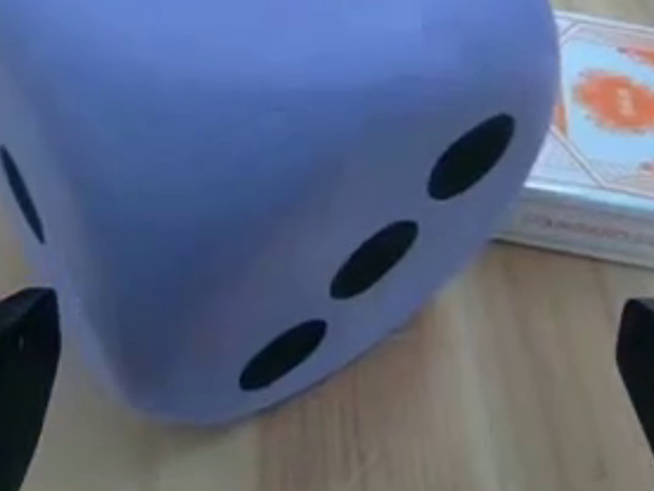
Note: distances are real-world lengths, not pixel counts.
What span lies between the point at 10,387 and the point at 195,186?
0.03 m

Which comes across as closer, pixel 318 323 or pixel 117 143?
pixel 117 143

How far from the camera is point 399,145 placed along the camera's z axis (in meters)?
0.10

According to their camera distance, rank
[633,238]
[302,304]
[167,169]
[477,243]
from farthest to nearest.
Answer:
[633,238] > [477,243] > [302,304] > [167,169]

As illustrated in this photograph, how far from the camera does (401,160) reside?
0.10 m

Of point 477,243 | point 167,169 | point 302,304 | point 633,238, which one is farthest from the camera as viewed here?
point 633,238

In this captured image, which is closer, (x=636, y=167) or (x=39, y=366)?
(x=39, y=366)

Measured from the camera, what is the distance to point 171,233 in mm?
89

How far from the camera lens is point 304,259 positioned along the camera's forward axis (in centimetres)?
10.4

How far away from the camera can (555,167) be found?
0.17 meters

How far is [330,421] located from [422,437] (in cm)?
1.8

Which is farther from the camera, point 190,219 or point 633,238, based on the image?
point 633,238

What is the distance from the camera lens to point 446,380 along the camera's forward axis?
0.16 m

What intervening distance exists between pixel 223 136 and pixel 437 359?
8.9cm

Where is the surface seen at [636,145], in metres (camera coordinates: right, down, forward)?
(0.070, -0.023, 0.178)

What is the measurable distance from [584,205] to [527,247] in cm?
1.8

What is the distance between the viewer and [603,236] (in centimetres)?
17.4

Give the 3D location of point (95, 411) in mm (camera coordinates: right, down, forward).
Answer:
(-43, 31, 143)

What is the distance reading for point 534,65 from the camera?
0.360ft

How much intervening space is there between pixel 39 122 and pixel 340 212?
0.04 m

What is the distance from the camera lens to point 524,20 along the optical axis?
106 millimetres

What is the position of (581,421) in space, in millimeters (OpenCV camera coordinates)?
(49, 34, 157)

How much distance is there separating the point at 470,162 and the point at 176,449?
0.07m
